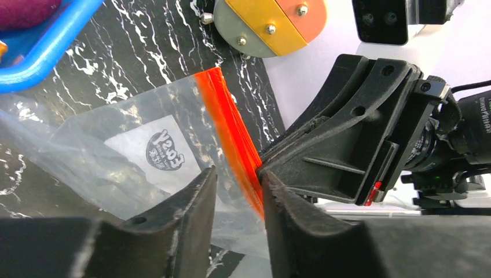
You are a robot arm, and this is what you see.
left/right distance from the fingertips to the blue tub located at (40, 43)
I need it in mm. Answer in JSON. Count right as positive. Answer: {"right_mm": -165}
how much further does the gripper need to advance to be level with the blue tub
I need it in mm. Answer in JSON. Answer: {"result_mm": 111}
